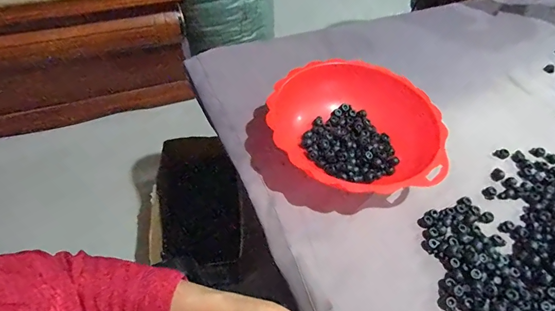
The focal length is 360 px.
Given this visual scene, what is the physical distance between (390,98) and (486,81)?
302mm

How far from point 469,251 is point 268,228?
0.844ft

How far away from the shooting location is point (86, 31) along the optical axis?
1.06m

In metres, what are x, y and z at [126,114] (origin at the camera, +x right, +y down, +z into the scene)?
(-0.539, -0.146, 1.306)

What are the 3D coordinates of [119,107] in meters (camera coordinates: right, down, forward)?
(-0.576, -0.175, 1.334)

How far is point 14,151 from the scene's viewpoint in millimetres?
1219

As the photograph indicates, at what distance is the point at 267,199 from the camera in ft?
1.60

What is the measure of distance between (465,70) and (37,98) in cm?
125.5

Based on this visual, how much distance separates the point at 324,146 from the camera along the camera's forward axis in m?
0.54

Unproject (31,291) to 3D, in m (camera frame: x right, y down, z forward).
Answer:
(-0.191, 0.106, 0.281)

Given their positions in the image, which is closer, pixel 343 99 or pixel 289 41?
pixel 343 99

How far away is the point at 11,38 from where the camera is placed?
1.00 m

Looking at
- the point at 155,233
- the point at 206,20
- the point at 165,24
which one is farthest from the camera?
the point at 206,20

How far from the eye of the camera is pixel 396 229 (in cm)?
47.7

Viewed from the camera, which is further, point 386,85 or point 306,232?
point 386,85

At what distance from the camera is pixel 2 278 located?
0.27 m

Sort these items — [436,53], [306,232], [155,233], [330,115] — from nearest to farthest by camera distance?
[306,232] → [330,115] → [436,53] → [155,233]

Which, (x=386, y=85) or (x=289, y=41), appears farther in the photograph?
(x=289, y=41)

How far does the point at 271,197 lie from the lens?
491 millimetres

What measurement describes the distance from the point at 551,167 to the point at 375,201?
30.5cm

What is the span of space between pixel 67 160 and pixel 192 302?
108.4cm

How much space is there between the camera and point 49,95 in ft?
3.95

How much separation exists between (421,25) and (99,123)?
1094 mm
